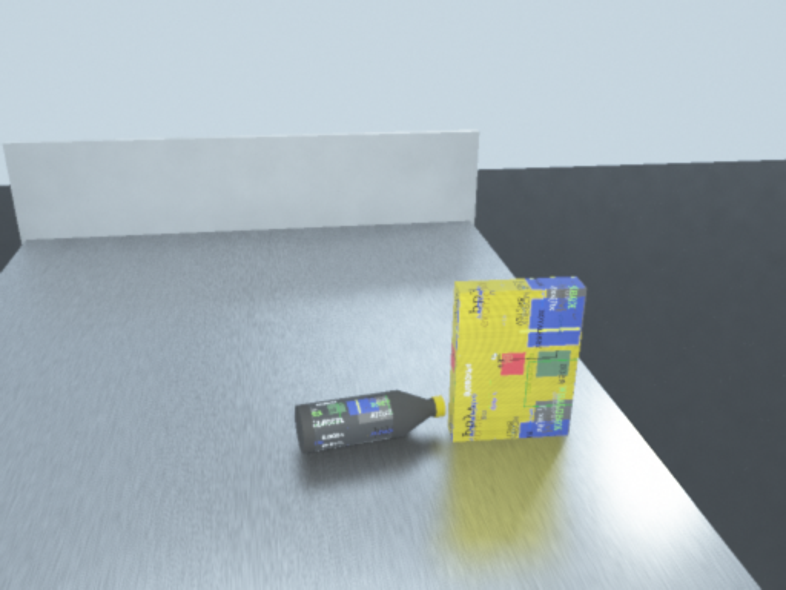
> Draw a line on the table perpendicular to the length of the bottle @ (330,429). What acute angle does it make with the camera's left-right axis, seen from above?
72°
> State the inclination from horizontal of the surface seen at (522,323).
90°
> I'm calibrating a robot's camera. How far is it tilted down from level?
24°
